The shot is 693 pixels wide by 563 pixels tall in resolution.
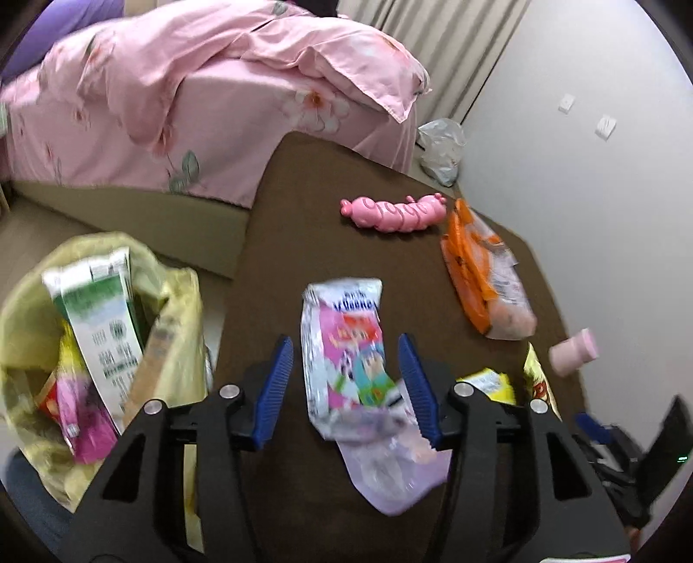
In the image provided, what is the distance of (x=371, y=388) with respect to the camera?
145 mm

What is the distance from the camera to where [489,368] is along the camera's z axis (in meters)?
0.222

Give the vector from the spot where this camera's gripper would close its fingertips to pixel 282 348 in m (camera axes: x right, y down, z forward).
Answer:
(-0.025, -0.006, -0.027)

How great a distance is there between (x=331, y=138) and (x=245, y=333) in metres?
0.342

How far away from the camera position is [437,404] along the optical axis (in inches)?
2.79

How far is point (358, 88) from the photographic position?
0.948 ft

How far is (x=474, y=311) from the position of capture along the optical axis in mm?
237

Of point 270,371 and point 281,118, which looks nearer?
point 270,371

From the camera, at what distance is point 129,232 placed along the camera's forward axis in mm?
590

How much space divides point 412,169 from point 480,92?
954 mm

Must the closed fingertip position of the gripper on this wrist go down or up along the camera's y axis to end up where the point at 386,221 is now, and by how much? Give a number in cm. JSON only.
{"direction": "up", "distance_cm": 8.9}

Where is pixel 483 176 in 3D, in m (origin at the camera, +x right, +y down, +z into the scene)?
(0.842, -0.608, 1.362)

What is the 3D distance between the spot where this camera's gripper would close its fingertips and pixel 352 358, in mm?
26

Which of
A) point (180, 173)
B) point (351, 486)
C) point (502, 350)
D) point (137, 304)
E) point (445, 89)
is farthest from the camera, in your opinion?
point (445, 89)

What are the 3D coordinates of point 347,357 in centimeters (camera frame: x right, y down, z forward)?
(0.2, 4.7, 15.1)

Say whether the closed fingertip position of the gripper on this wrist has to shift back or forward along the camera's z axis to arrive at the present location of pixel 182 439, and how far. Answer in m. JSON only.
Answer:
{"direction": "back", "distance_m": 0.073}

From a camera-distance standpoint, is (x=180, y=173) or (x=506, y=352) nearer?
(x=506, y=352)

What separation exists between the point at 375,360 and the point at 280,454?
0.263 ft

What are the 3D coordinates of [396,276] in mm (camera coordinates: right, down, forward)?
(48, -1, 238)

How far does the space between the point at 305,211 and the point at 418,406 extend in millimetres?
198

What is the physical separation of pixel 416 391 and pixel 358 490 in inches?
3.66

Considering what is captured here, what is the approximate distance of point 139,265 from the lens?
0.165 m

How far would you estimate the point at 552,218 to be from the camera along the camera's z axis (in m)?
0.797

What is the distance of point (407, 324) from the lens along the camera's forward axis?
0.694 feet

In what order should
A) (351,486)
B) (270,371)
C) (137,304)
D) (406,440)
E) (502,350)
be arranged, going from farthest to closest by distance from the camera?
(502,350), (137,304), (406,440), (351,486), (270,371)

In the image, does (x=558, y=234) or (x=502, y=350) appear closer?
(x=502, y=350)

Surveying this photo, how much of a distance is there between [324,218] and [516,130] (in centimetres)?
148.1
